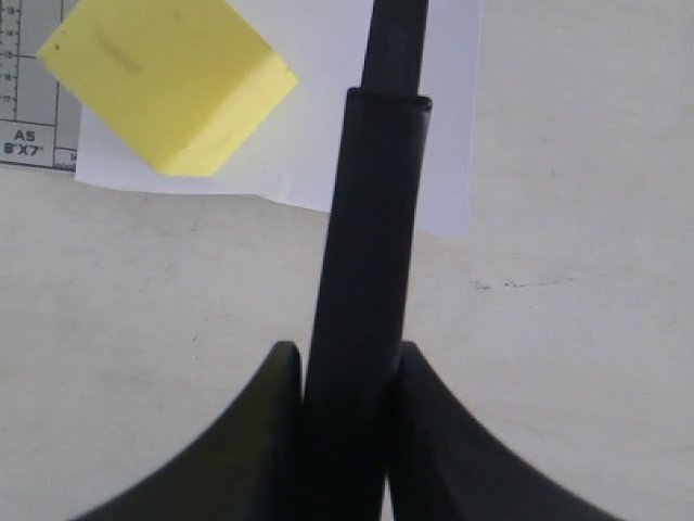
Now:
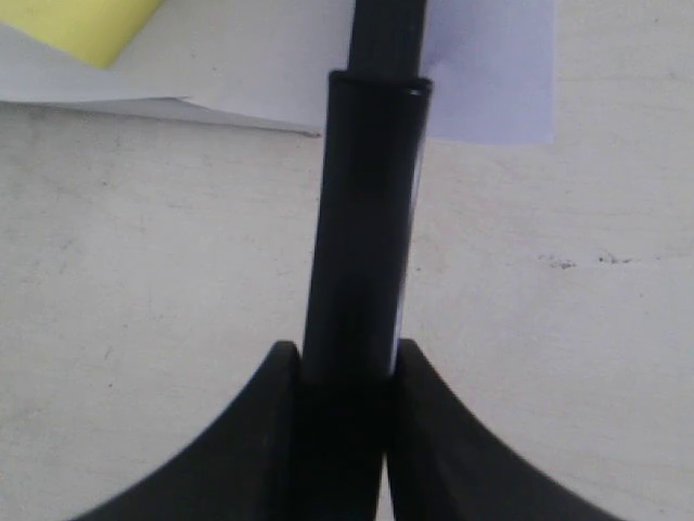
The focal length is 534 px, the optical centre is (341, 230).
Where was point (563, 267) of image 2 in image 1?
[483, 289]
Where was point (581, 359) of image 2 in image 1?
[494, 345]
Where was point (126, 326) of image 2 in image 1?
[207, 320]
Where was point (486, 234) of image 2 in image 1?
[437, 268]
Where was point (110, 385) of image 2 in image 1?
[196, 358]
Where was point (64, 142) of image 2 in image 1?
[167, 202]
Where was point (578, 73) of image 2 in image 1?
[495, 171]
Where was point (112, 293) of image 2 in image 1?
[198, 300]
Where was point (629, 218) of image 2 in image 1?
[524, 260]
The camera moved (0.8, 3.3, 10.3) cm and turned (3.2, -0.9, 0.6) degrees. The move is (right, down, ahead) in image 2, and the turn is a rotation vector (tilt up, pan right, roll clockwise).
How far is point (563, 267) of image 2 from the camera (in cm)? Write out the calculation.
Same point in image 1: (483, 289)
Lens distortion: small
With the camera's turn undone = (483, 289) rotated by (-3.2, 0.9, -0.6) degrees = (494, 318)
Disparity in x = 494 - 563 = -69 px
Pixels from centre = 494 - 341 = 153 px
Depth = (focal length · move right - pixels from centre · move ahead) / disparity = (534 · 0.8 - 153 · 10.3) / (-69) = (427.2 - 1575.9) / (-69) = -1148.7 / (-69) = 16.6 cm
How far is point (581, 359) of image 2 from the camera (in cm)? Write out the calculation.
Same point in image 1: (494, 345)
Lens distortion: small
With the camera's turn undone = (494, 345) rotated by (-3.2, 0.9, -0.6) degrees = (507, 376)
Disparity in x = 507 - 581 = -74 px
Pixels from centre = 507 - 341 = 166 px
Depth = (focal length · move right - pixels from centre · move ahead) / disparity = (534 · 0.8 - 166 · 10.3) / (-74) = (427.2 - 1709.8) / (-74) = -1282.6 / (-74) = 17.3 cm
